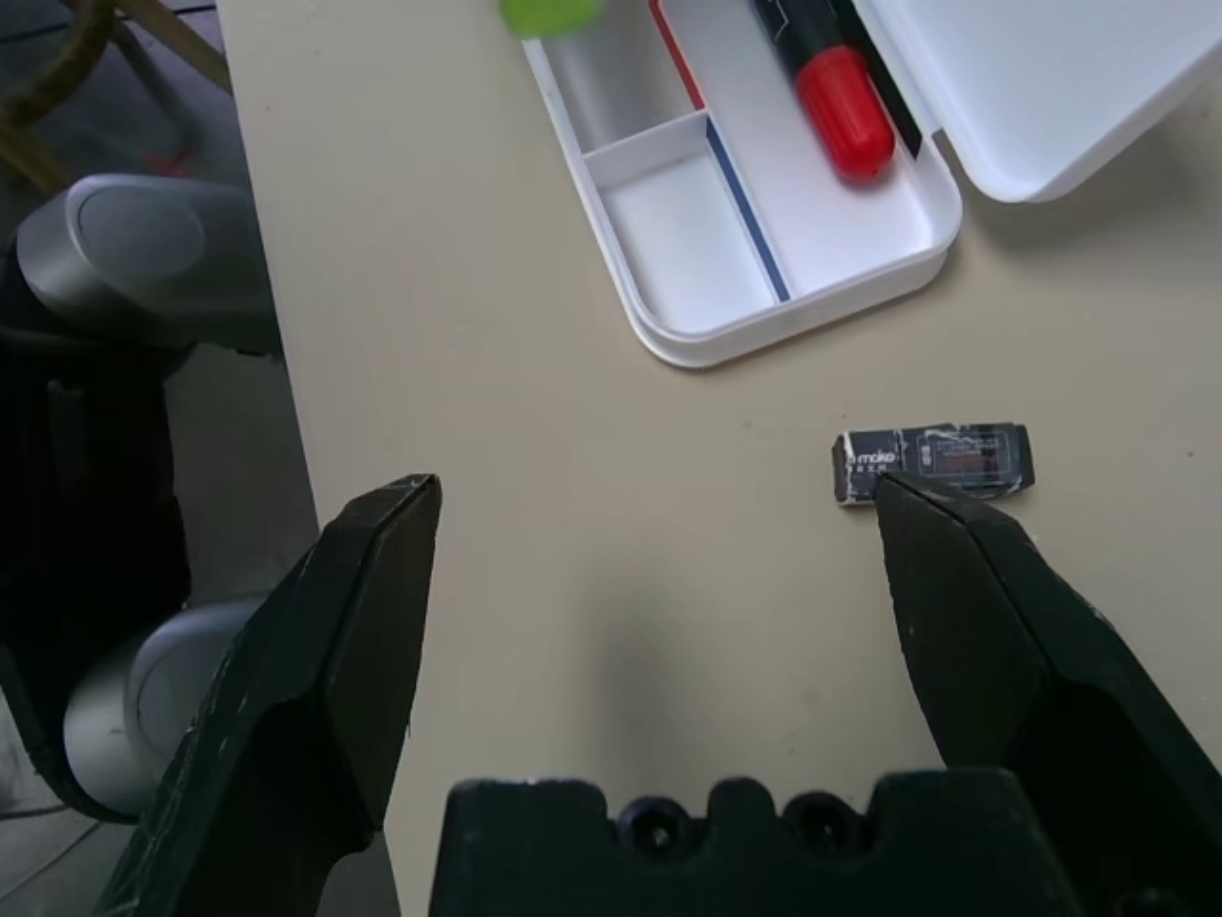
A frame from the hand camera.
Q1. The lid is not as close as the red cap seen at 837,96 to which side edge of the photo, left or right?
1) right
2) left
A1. 2

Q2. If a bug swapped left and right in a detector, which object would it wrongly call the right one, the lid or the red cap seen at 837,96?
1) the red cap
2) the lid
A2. 1

